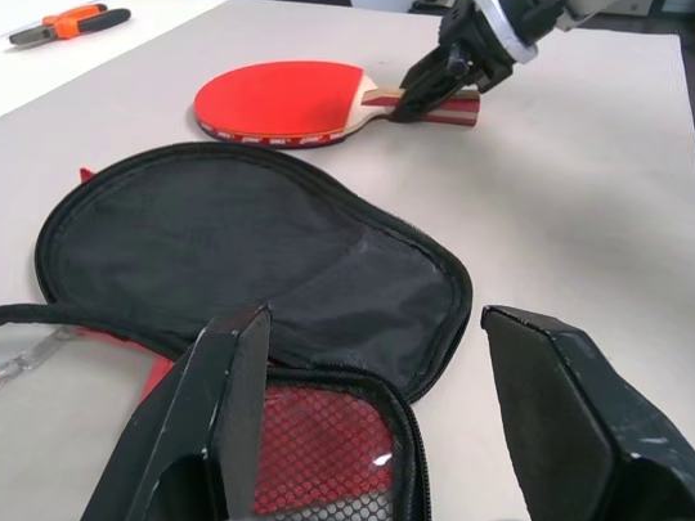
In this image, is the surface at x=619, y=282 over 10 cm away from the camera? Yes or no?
yes
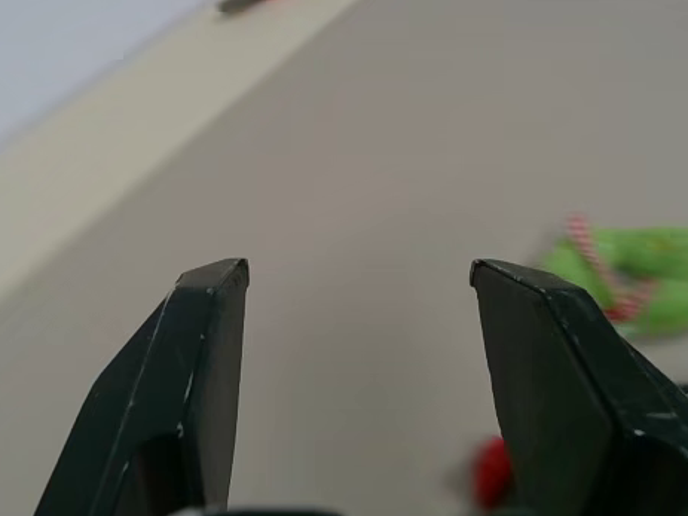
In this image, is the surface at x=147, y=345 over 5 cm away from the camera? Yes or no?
yes
